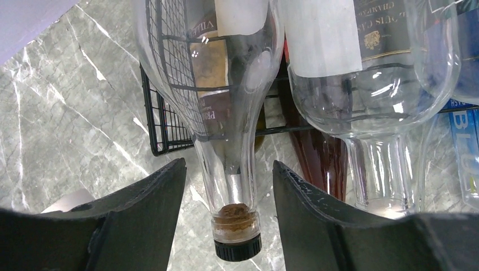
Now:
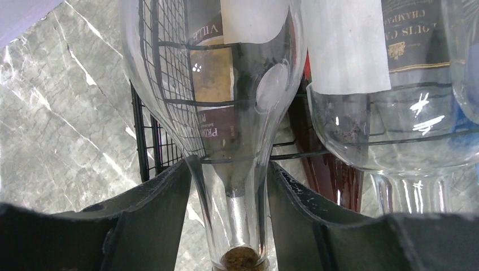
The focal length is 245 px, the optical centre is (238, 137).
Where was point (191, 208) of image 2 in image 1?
[194, 190]
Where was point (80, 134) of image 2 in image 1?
[92, 125]
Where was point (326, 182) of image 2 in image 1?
[314, 159]
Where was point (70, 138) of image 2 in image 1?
[83, 128]
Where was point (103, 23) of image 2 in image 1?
[110, 23]
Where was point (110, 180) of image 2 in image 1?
[121, 166]
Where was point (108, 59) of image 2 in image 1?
[116, 56]
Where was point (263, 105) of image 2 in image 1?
[251, 86]
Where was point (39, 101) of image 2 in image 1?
[55, 96]
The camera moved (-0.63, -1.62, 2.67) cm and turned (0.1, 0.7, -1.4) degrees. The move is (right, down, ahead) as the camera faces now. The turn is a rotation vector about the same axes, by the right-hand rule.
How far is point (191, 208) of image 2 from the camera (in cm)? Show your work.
Same point in image 1: (194, 190)
Lens distortion: small
With the camera's turn undone = (194, 190) rotated by (-0.1, -0.7, 1.4) degrees = (190, 189)
Shift in y = 189 - 208 = -19 px
Pixels from centre = 189 - 137 = 52 px
Depth = (focal length * move down - pixels from centre * move ahead) / shift = (245 * (-1.62) - 52 * 2.67) / (-19) = (-396.9 - 138.84) / (-19) = -535.74 / (-19) = 28.2 cm
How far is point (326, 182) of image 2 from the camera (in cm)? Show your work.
Same point in image 1: (314, 159)
Lens distortion: small
With the camera's turn undone = (314, 159) rotated by (-0.1, -0.7, 1.4) degrees = (310, 161)
Shift in y = 161 - 182 = -21 px
Pixels from centre = 161 - 137 = 24 px
Depth = (focal length * move down - pixels from centre * move ahead) / shift = (245 * (-1.62) - 24 * 2.67) / (-21) = (-396.9 - 64.08) / (-21) = -460.98 / (-21) = 22.0 cm
